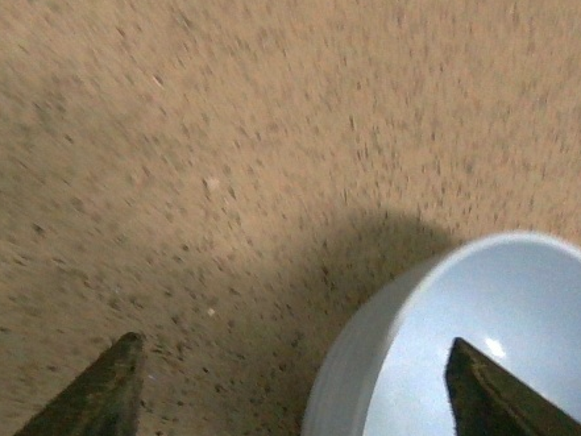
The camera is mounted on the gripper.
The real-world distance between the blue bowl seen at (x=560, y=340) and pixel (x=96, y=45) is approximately 18.4 centimeters.
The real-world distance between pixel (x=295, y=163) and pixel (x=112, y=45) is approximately 7.0 centimeters.
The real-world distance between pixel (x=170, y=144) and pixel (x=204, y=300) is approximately 4.9 centimeters.
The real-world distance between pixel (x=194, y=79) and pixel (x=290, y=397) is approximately 10.7 centimeters.
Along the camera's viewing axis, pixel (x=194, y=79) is 17.1 centimeters out.
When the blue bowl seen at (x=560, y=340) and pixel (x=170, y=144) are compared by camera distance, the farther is the blue bowl seen at (x=560, y=340).
